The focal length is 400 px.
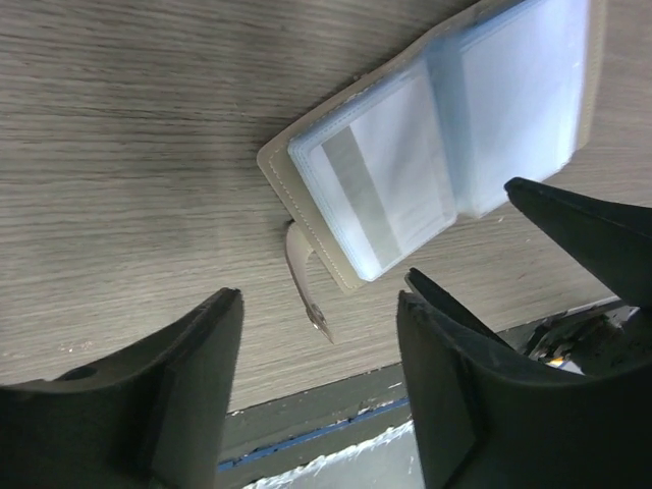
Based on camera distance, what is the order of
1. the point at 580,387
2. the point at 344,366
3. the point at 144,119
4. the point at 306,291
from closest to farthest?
1. the point at 580,387
2. the point at 144,119
3. the point at 306,291
4. the point at 344,366

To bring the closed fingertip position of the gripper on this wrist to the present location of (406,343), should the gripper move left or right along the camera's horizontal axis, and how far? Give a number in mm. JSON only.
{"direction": "right", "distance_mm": 30}

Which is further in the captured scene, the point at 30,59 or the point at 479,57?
the point at 479,57

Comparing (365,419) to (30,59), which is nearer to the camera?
(30,59)

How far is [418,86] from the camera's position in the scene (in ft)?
0.49

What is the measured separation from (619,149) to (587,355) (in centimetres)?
26.3

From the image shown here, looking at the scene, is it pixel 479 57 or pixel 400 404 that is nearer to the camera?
pixel 479 57

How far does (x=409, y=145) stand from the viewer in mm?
164

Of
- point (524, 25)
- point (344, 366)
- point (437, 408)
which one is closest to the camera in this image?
point (437, 408)

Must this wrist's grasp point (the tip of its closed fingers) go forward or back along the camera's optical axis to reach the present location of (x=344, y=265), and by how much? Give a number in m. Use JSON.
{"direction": "forward", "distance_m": 0.050}

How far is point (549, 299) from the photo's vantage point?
378 millimetres

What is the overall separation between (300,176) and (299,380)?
5.99 inches

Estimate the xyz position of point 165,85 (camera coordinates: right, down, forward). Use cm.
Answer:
(-4.9, -4.9, 12.1)

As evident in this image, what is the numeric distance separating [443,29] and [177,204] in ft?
0.40

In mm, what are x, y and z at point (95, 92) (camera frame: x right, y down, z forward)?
(-67, -44, 114)

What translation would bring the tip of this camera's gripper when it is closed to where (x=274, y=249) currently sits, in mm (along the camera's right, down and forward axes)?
(-20, -17, 32)

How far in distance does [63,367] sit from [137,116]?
114 mm

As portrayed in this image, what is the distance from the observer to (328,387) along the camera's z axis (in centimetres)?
28.1

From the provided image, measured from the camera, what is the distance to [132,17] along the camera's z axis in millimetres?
108

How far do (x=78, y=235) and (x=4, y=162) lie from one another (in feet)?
0.10

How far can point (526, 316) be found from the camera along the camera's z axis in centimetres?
37.6

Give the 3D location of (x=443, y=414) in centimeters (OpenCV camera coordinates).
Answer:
(2.8, 3.9, 9.4)

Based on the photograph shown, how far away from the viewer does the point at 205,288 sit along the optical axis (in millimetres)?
176

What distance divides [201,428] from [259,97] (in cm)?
10.4

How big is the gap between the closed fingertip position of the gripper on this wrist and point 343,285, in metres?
0.06

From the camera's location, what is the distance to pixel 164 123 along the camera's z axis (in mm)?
128

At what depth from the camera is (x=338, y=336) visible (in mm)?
248
